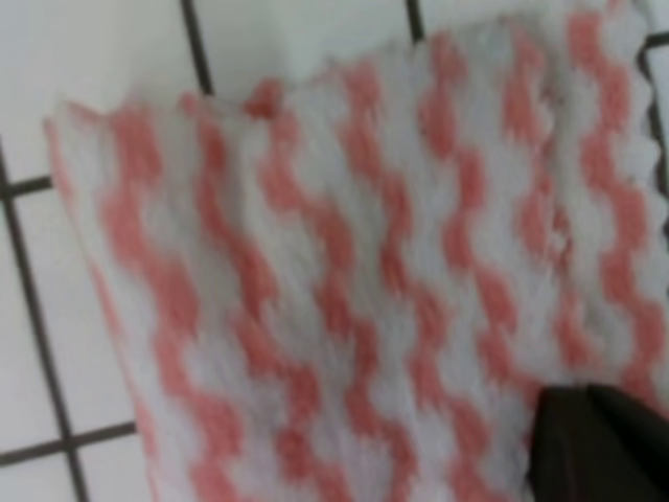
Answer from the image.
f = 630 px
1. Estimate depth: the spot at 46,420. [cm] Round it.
12 centimeters
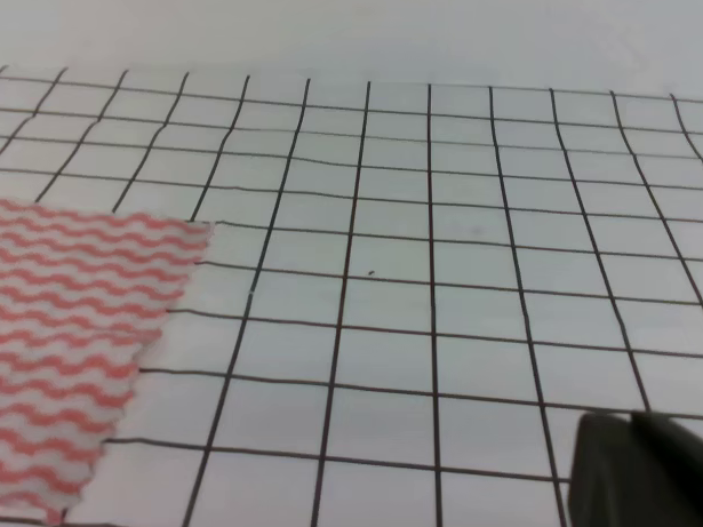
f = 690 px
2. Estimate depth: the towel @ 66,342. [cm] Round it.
31 centimeters
